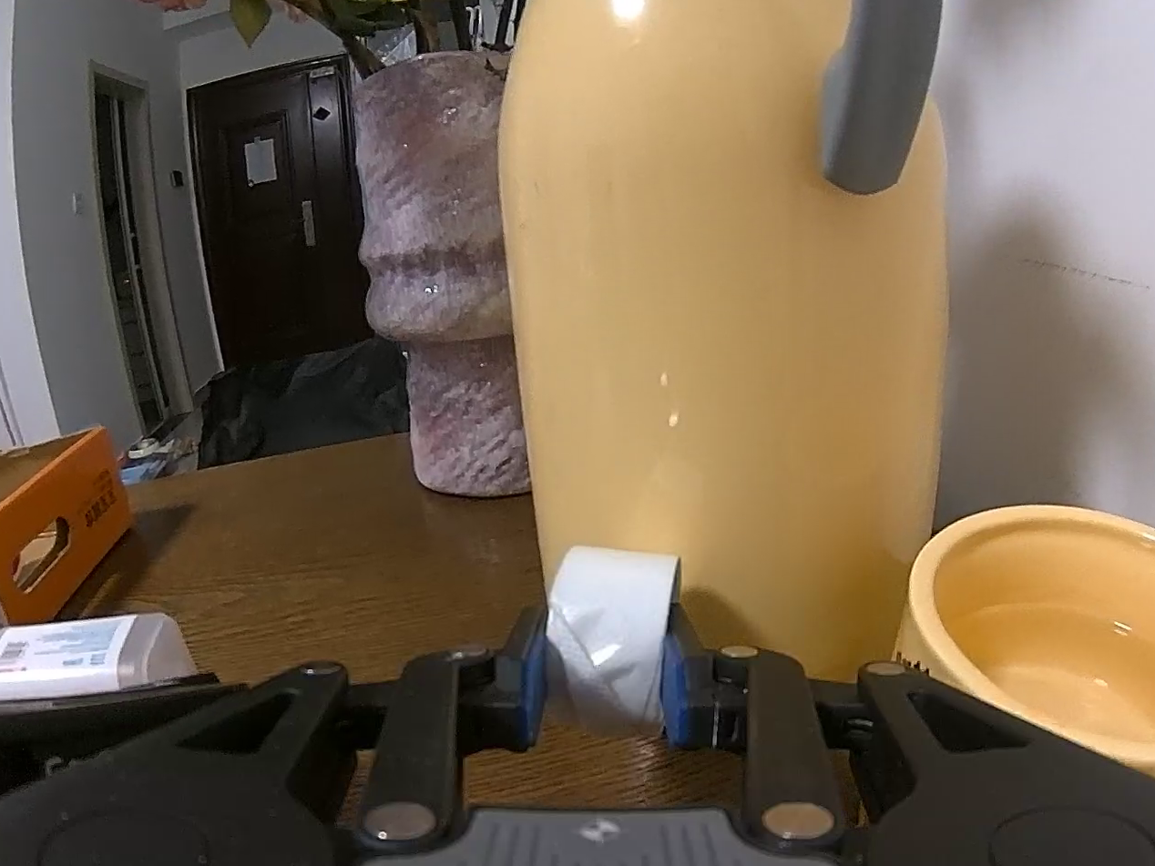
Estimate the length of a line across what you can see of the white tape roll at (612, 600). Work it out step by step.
Real span ≈ 3.7 cm
Edge pixels: (598, 732), (618, 550)
Span in pixels = √((618 − 598)² + (732 − 550)²) = 183 px
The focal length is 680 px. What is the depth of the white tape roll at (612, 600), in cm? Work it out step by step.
Depth = focal length × real span / span in pixels = 680 × 3.7 / 183 = 13.7 cm
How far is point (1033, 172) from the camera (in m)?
0.251
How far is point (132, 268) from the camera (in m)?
3.025
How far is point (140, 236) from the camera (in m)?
3.200
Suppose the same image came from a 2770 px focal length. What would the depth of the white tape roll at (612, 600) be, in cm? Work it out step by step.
Depth = focal length × real span / span in pixels = 2770 × 3.7 / 183 = 56.0 cm
